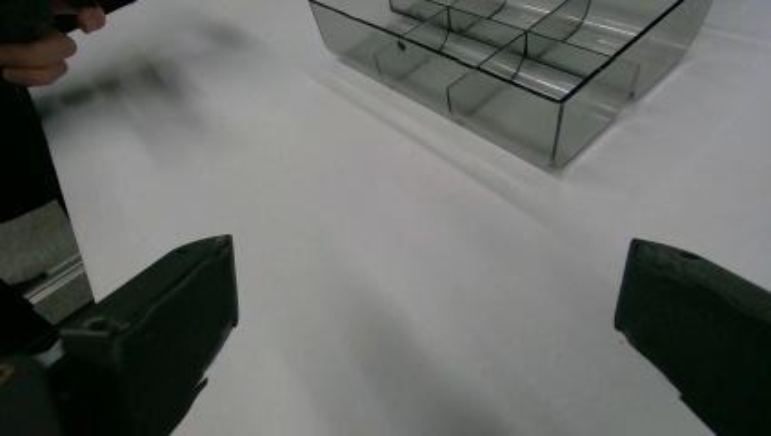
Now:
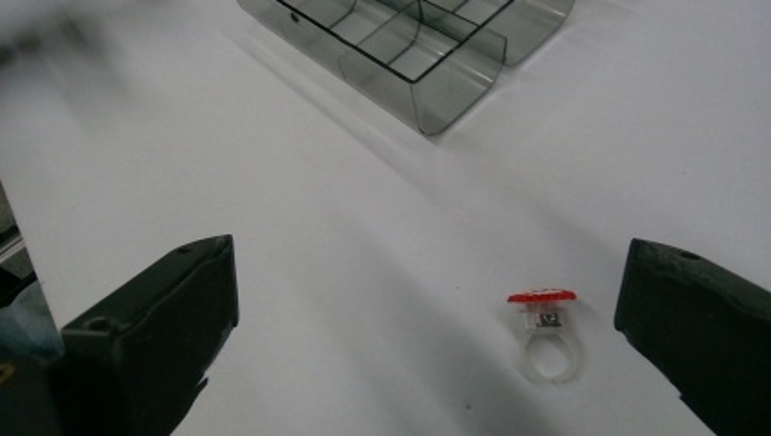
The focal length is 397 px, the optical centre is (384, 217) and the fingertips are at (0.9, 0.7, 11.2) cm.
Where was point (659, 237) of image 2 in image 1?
out of view
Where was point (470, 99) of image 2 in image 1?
[595, 129]
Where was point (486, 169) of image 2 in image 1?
[627, 205]
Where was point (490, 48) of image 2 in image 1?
[620, 76]
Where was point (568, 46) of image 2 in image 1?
[692, 79]
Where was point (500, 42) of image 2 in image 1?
[632, 70]
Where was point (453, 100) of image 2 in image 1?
[585, 128]
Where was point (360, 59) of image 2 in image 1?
[484, 79]
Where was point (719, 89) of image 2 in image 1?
out of view
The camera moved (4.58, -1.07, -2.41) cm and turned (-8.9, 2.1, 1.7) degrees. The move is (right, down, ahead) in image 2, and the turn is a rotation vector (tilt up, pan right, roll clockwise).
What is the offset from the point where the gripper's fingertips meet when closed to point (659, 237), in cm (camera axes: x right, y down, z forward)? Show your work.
Match in image 1: out of view, so can't triangulate
Estimated depth ≈ 15.7 cm
Right of the camera = (x - centre x) × depth / focal length = (659 - 384) × 15.7 / 397 = 10.9 cm
Down from the camera = (y - centre y) × depth / focal length = (237 - 217) × 15.7 / 397 = 0.8 cm
Offset = (right, down, depth) - fingertips = (10.9, 0.8, 15.7) - (0.9, 0.7, 11.2) = (10.0, 0.1, 4.5) cm
If I closed now, would that point be between the fingertips? no
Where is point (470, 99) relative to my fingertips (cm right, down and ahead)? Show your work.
Match in image 1: (595, 129)
Lens distortion: small
With the camera's turn undone = (595, 129) rotated by (8.9, -2.1, -1.7) degrees = (583, 57)
Disparity in x = 583 - 470 = 113 px
Pixels from centre = 583 - 384 = 199 px
Depth = (focal length × move right - pixels from centre × move ahead) / disparity = (397 × 4.58 - 199 × (-2.41)) / 113 = (1818.26 - (-479.59)) / 113 = 2297.85 / 113 = 20.3 cm
Right of the camera = (x - centre x) × depth / focal length = (470 - 384) × 20.3 / 397 = 4.4 cm
Down from the camera = (y - centre y) × depth / focal length = (99 - 217) × 20.3 / 397 = -6.0 cm
Offset = (right, down, depth) - fingertips = (4.4, -6.0, 20.3) - (0.9, 0.7, 11.2) = (3.5, -6.7, 9.1) cm
If I closed now, would that point be between the fingertips? no
